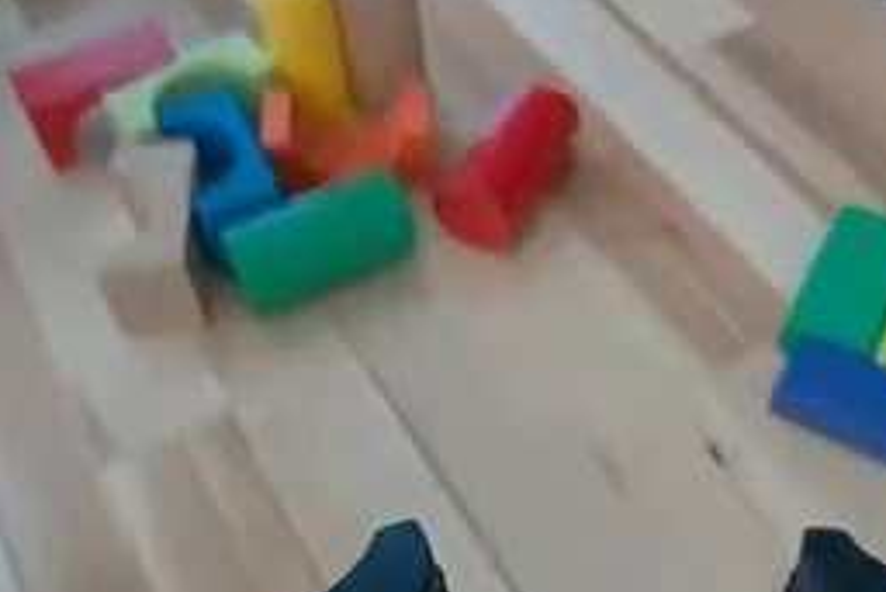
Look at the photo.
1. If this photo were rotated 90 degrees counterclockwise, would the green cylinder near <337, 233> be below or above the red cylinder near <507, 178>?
below
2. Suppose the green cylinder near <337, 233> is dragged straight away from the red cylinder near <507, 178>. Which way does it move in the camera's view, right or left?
left
